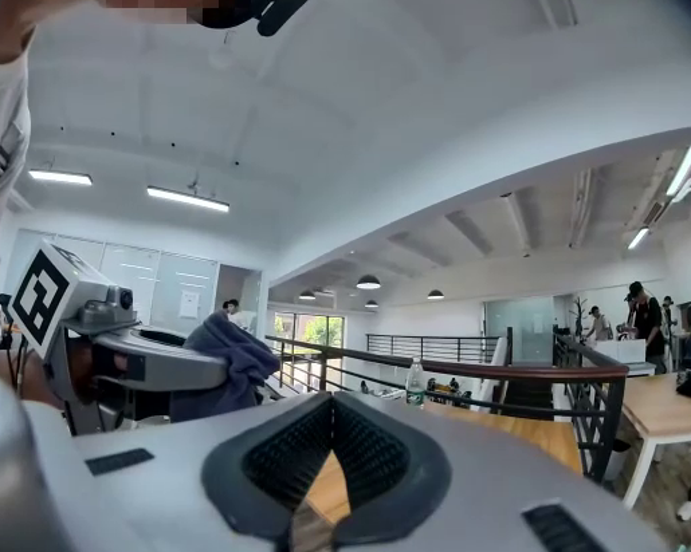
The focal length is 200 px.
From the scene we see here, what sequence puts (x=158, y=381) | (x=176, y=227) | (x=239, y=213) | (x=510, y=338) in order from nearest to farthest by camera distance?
(x=158, y=381) → (x=176, y=227) → (x=239, y=213) → (x=510, y=338)

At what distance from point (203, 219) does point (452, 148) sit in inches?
158.25

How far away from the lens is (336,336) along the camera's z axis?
25.203 ft

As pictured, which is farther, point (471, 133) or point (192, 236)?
point (192, 236)

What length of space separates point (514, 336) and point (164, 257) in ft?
29.270

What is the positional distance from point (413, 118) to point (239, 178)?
9.194ft

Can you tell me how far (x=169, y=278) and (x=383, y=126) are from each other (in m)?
3.929

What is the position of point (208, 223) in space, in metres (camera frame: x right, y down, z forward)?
(-2.587, -1.045, 3.358)

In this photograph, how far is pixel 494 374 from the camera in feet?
3.036

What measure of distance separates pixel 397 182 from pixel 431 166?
13.71 inches

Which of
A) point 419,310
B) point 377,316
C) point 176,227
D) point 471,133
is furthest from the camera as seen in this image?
point 377,316

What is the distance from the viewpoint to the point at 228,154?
256.8 centimetres

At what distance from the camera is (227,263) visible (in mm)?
3489

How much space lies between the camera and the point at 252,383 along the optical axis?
148 millimetres

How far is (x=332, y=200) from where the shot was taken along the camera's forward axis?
104.02 inches

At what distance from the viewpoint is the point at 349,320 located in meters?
7.666

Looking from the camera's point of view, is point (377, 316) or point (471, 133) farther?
point (377, 316)

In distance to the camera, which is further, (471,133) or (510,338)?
(510,338)

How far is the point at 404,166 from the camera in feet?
5.737

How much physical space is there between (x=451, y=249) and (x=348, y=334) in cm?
467.2

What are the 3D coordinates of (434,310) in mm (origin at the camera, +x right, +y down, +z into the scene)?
(3054, 1150, 6606)

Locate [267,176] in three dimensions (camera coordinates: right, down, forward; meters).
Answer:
(-1.287, -1.694, 3.099)

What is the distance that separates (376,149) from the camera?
2.118 meters
